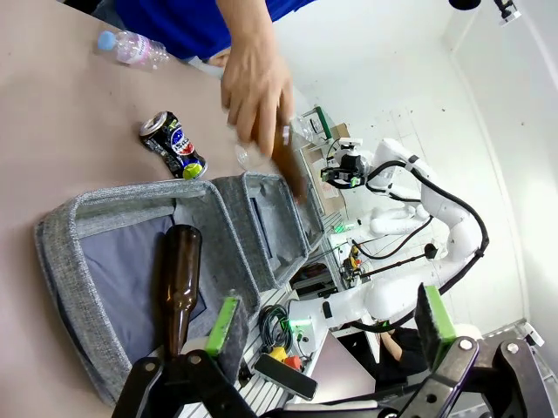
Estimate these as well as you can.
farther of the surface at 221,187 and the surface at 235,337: The surface at 221,187
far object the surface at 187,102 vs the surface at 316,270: The surface at 316,270
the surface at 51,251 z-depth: 23.8 cm
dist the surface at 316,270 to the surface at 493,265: 251.3 cm
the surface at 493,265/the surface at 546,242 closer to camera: The surface at 546,242
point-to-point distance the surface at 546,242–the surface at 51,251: 382.2 cm
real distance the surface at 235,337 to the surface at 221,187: 44.8 cm
